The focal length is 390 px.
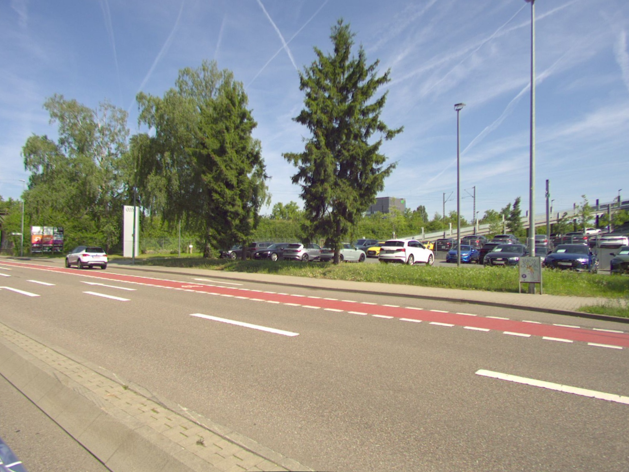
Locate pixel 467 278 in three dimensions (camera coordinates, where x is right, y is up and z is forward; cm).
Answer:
(615, -167, 1623)

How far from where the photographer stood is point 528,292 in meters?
14.1

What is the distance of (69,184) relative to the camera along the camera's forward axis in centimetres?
4287

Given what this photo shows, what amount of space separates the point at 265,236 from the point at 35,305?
5637 centimetres

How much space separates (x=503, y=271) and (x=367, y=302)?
304 inches

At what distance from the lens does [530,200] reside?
1394 centimetres

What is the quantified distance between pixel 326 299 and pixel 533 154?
341 inches

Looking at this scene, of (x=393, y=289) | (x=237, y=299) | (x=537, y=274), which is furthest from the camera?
(x=393, y=289)

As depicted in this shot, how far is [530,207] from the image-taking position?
1394 centimetres

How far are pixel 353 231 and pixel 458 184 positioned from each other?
5.82 metres

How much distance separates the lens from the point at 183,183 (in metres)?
28.6

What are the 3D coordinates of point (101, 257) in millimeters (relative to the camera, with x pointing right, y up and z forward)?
(-13862, -1370, 24778)

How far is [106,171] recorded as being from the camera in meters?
42.3

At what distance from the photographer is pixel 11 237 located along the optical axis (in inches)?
2207

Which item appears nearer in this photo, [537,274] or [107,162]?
[537,274]

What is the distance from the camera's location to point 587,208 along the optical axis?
137 feet

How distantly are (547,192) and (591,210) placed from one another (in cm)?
419

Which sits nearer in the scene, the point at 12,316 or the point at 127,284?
the point at 12,316

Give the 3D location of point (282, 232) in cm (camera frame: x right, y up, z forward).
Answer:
(-550, 56, 6684)

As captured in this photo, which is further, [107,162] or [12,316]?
[107,162]

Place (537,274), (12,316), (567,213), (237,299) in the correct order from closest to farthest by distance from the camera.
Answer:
1. (12,316)
2. (237,299)
3. (537,274)
4. (567,213)

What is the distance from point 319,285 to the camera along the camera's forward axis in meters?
17.2

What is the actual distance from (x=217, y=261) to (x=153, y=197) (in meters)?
6.42
